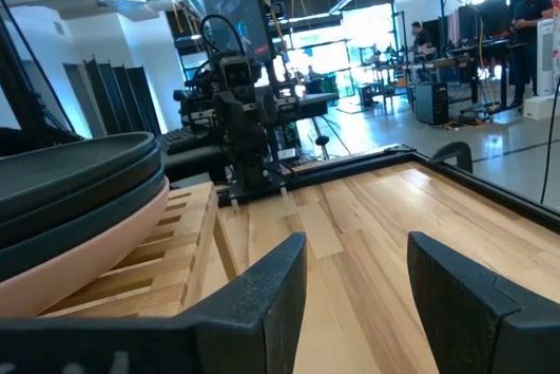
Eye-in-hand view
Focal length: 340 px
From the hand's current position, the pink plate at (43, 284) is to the left.
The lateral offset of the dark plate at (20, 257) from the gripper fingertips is 0.12 m to the left.
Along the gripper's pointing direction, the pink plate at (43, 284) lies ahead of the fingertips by 0.01 m.
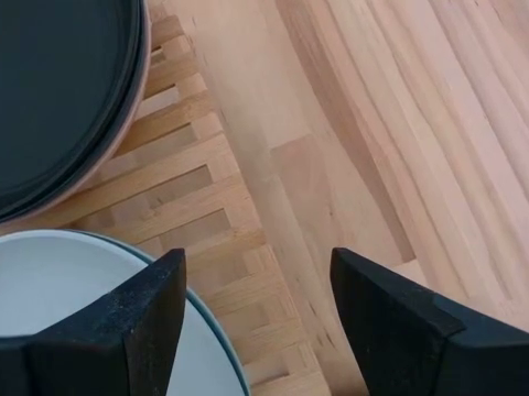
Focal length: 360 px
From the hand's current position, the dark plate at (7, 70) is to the left.
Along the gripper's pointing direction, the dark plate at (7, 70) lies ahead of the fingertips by 0.12 m.
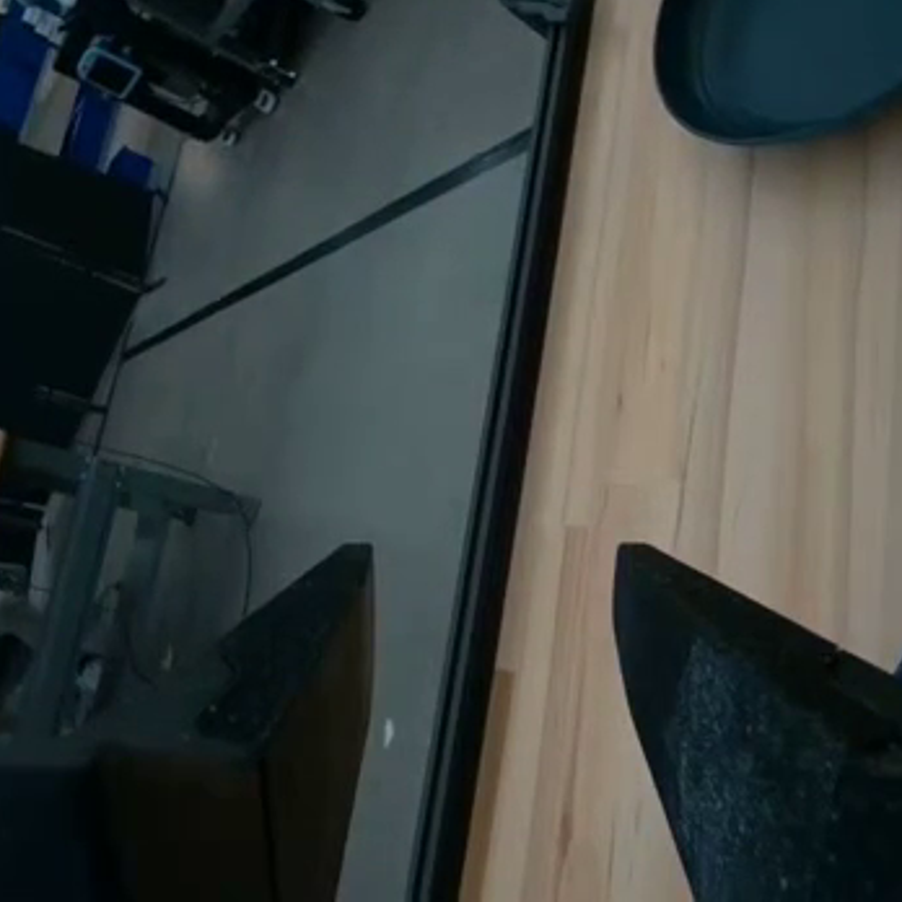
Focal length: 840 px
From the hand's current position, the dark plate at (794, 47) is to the right.
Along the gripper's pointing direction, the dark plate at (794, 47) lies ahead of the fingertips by 0.34 m.
